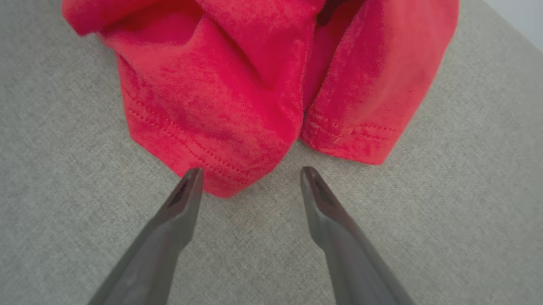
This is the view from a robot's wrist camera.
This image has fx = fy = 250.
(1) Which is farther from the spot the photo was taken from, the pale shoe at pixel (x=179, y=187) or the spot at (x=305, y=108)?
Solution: pale shoe not found
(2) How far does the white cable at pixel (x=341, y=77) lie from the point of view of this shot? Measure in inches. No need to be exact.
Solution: not in the image
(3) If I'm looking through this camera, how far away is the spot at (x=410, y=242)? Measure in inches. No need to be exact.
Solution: 5
